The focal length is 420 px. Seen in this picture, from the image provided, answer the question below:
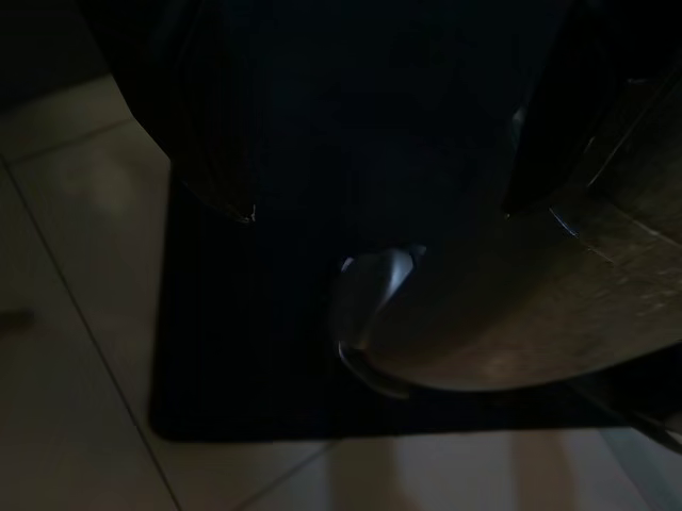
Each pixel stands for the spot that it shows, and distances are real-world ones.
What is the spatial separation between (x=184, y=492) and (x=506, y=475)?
445 millimetres

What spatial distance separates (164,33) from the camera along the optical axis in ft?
0.212

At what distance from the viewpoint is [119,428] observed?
0.535m

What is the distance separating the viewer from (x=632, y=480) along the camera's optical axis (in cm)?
64.4

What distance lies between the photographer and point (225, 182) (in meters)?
0.092

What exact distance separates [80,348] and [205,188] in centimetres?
57.5

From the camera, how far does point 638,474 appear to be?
64.8 centimetres

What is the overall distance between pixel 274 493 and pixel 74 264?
41.3 centimetres

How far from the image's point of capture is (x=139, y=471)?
0.527 m

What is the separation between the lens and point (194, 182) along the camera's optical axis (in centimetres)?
9.1

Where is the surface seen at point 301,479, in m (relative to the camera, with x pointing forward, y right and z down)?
(0.567, -0.056, 0.295)

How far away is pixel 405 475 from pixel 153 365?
0.378 meters

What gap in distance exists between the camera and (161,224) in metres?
0.624

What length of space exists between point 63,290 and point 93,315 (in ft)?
0.178

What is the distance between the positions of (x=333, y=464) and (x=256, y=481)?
0.104m

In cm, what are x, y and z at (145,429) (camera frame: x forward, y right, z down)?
(54.3, -25.4, 21.9)

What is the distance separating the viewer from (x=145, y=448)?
0.536 metres

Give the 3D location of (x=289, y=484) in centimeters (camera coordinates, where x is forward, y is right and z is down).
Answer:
(56.2, -7.1, 30.0)
